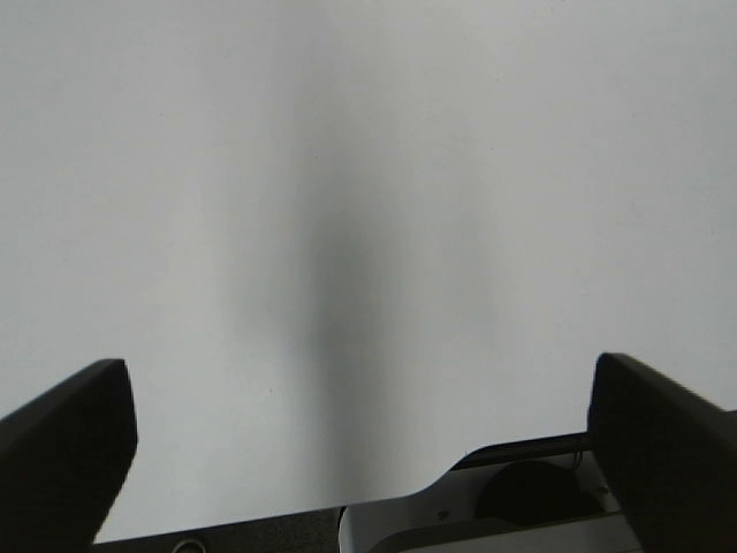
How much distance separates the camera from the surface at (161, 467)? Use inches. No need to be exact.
14 inches
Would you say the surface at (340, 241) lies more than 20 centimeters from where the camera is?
Yes
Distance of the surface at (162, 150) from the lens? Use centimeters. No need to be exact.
36 centimeters
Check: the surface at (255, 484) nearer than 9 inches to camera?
No
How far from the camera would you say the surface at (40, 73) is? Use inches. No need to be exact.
14 inches
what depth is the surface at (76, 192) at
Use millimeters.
352 millimeters
